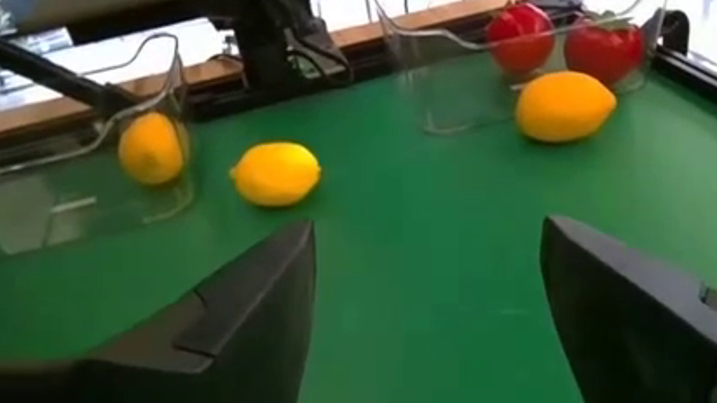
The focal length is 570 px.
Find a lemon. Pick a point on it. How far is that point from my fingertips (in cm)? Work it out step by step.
Where the fingertips would meet: at (442, 238), depth ≈ 10.9 cm
Lemon: at (567, 105), depth ≈ 45.3 cm
Ahead = object depth - fingertip depth = 45.3 - 10.9 = 34.4 cm
Right of the fingertips ≈ 13.4 cm
Down from the fingertips ≈ -4.8 cm
Distance = sqrt(ahead^2 + right^2 + down^2) = sqrt(34.4^2 + 13.4^2 + (-4.8)^2) = 37.2 cm
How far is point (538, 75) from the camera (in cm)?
50.8
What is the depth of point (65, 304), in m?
0.399
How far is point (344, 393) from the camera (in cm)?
30.9
